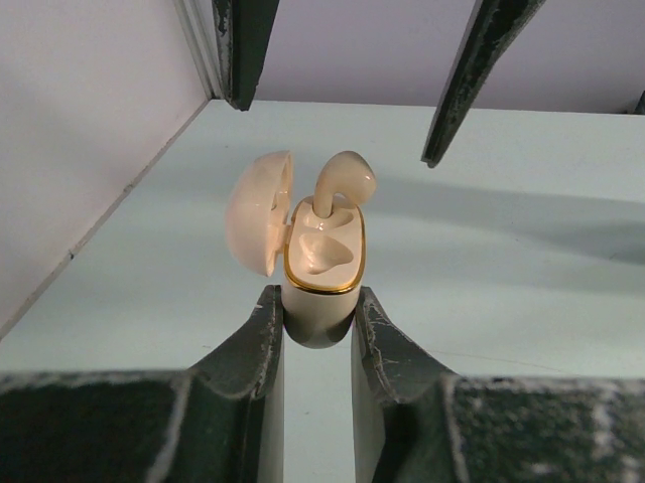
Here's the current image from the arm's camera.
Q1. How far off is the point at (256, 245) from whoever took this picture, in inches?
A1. 4.4 in

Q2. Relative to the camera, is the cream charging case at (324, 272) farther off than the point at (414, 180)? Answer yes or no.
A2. No

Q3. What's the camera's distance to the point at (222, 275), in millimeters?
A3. 504 mm

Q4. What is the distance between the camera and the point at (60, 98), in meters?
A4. 0.546 m

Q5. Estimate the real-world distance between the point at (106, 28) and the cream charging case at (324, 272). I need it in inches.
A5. 25.1 in

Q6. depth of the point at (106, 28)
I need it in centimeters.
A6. 59.7 cm

